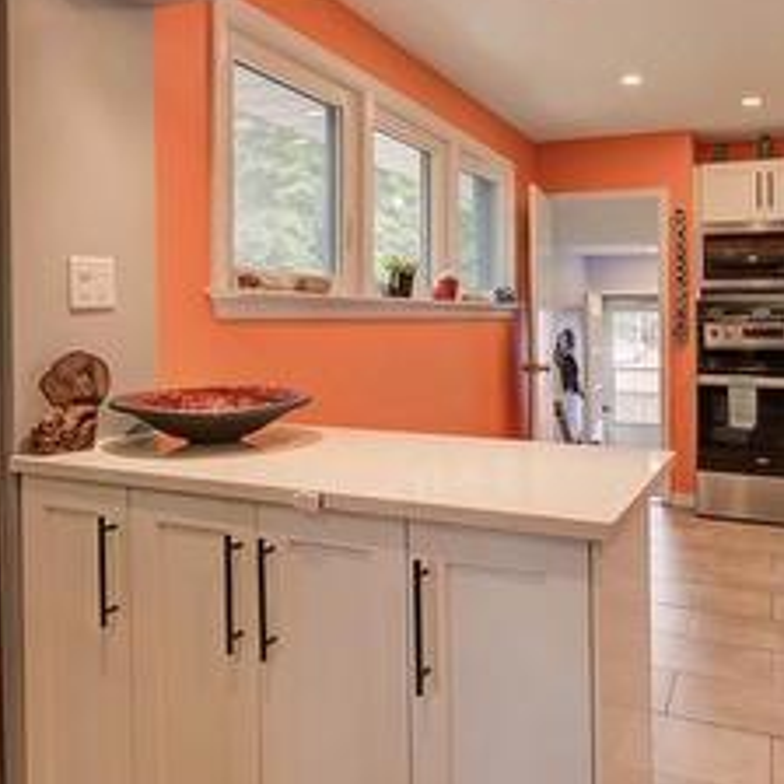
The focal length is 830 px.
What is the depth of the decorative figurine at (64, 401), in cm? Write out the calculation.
Opposite edges: (83, 350), (56, 454)
Physical size ≈ 23.3 cm
Size in the image = √((83 - 56)² + (454 - 350)²) = 107 px
Depth = focal length · physical size / size in the image = 830 · 23.3 / 107 = 180.7 cm
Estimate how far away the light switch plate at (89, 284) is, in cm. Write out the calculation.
Opposite edges: (92, 255), (92, 313)
Physical size ≈ 13.3 cm
Size in the image = 313 - 255 = 58 px
Depth = focal length · physical size / size in the image = 830 · 13.3 / 58 = 190.3 cm
